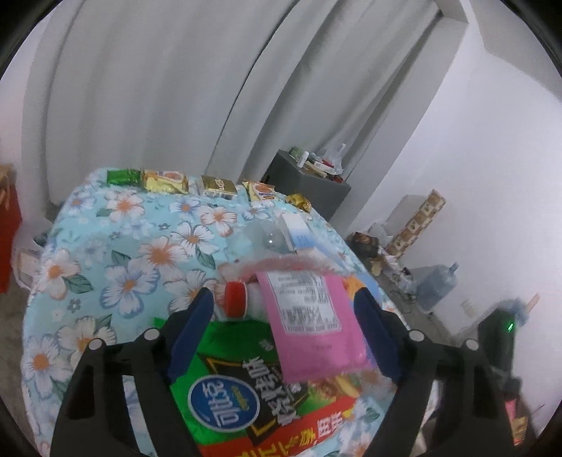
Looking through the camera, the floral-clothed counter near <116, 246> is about 22.0 centimeters away.
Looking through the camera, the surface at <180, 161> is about 101.5 centimeters away.
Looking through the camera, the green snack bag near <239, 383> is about 15.9 centimeters away.
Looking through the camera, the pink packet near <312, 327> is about 16.9 centimeters away.
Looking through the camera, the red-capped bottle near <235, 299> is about 22.8 centimeters away.
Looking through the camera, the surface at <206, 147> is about 104.6 centimeters away.
